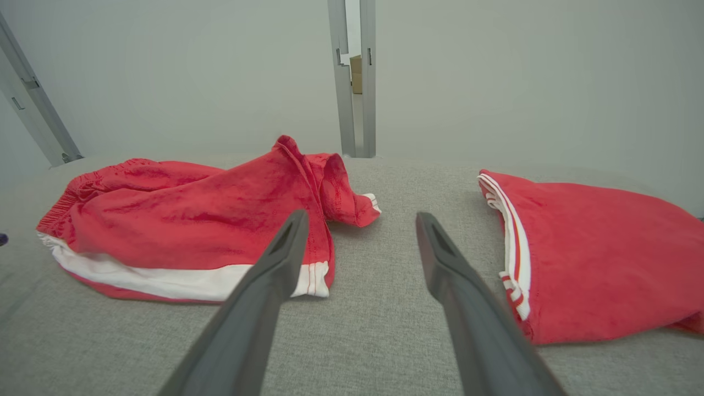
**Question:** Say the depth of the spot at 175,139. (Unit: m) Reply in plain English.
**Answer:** I'd estimate 0.839 meters.

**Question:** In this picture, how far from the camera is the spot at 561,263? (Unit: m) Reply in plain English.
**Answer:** Roughly 0.198 meters.

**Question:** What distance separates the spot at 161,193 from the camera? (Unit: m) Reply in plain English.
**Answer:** The camera is 0.263 meters from the spot at 161,193.

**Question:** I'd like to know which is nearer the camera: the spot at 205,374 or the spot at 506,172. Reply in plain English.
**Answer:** The spot at 205,374 is the nearer one.

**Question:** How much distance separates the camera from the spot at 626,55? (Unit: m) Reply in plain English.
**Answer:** 0.518 meters.

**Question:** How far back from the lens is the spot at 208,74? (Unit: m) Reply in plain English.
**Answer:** That's 0.706 meters.

